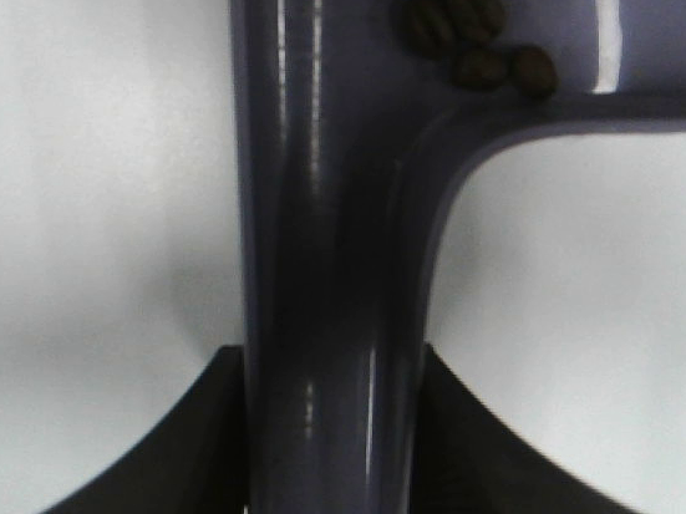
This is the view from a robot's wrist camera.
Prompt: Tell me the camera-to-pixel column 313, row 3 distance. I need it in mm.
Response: The camera is 108 millimetres from pixel column 313, row 3.

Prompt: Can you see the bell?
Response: no

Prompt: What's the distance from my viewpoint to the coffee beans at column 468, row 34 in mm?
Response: The coffee beans at column 468, row 34 sits about 110 millimetres away.

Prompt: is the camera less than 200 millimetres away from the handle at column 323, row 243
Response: yes

